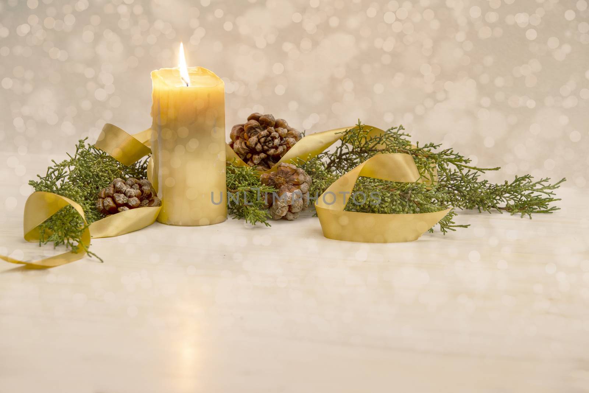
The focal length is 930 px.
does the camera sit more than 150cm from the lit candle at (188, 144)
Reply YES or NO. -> NO.
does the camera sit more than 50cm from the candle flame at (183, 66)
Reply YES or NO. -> YES.
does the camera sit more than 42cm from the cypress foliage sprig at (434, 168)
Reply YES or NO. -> YES.
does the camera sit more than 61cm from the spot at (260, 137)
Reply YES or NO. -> YES.
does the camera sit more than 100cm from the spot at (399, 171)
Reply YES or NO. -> NO.
